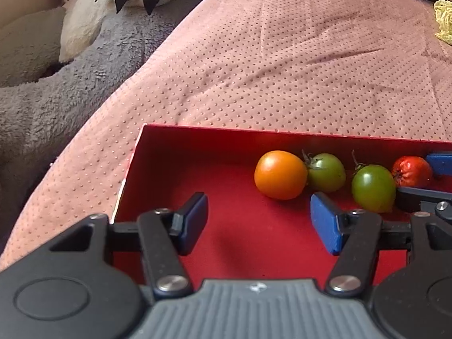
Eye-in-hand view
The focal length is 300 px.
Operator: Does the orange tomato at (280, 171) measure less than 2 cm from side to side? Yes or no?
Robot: No
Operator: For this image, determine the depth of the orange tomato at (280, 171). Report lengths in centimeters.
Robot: 17.4 cm
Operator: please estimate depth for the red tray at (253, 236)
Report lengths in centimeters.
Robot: 17.0 cm
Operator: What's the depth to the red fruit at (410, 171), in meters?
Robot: 0.184 m
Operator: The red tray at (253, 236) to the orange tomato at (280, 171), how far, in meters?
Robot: 0.043 m
